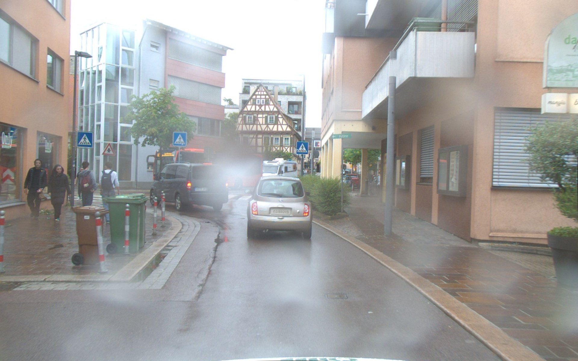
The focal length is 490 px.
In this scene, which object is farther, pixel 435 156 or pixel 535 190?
pixel 435 156

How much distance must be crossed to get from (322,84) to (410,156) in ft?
50.6

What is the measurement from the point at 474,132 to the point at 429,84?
1736mm

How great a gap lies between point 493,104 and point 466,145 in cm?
133

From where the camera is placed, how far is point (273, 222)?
38.1 ft

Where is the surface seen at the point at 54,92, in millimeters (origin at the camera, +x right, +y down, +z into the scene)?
(-8788, -2981, 17844)

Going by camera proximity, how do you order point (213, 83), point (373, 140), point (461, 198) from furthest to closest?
point (213, 83) → point (373, 140) → point (461, 198)

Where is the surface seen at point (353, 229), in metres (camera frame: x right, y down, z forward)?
(1.66, 1.39, 13.53)

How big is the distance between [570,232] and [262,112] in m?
64.3

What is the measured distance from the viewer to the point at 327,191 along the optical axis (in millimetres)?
17168

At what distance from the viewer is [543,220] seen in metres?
11.0

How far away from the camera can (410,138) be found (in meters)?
18.2

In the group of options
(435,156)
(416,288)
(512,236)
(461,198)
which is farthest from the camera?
(435,156)

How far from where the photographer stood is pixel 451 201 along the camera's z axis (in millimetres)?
13125

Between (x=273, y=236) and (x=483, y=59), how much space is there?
6.22m

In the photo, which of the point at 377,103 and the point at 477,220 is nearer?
the point at 477,220

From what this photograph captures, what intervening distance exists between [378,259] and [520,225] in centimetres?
398

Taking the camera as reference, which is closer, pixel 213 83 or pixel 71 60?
pixel 71 60

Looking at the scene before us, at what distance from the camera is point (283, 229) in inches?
461

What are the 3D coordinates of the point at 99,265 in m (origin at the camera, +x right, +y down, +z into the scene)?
(-3.00, 1.29, 7.50)

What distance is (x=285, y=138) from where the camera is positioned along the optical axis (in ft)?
246

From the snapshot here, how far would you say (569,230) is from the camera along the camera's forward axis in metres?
7.29

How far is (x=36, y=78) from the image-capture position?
15953 millimetres
